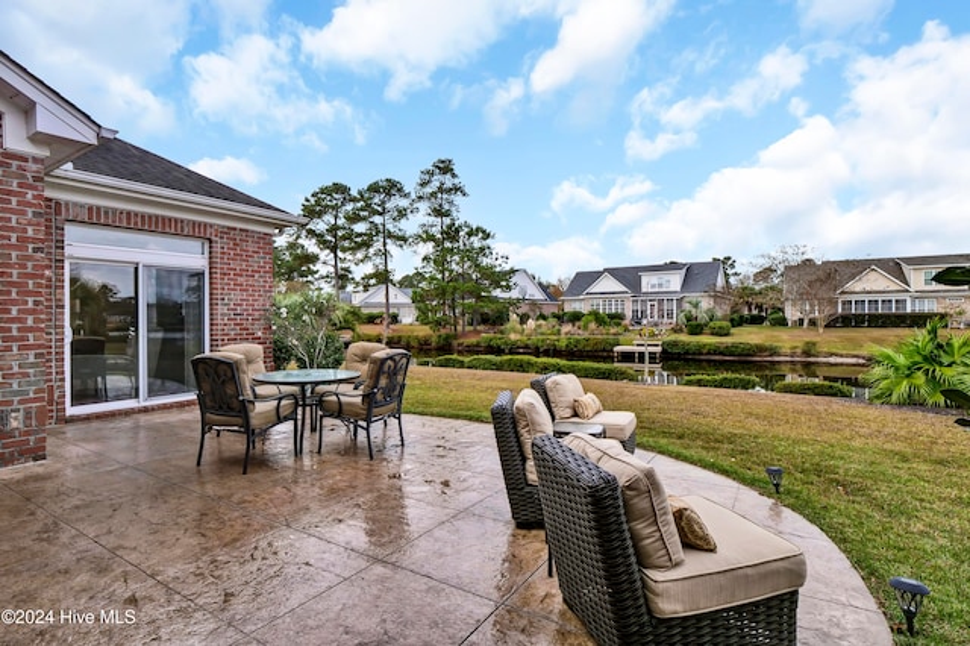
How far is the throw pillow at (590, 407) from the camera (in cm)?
464.3
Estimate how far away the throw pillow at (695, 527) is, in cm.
192.7
